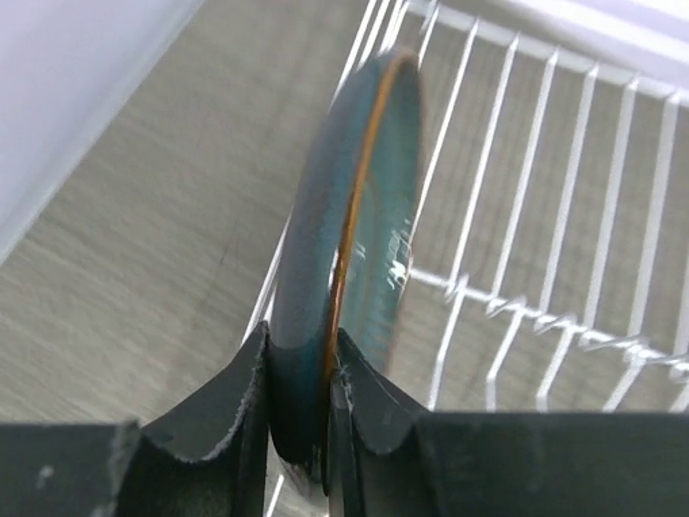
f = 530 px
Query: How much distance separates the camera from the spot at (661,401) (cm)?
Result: 35.1 centimetres
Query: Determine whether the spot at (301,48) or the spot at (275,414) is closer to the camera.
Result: The spot at (275,414)
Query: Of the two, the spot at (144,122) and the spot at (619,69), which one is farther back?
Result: The spot at (619,69)
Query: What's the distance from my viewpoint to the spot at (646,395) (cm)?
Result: 35.1 centimetres
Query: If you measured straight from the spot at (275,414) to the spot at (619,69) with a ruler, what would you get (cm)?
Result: 41.0 centimetres
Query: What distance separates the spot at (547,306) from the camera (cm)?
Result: 35.7 centimetres
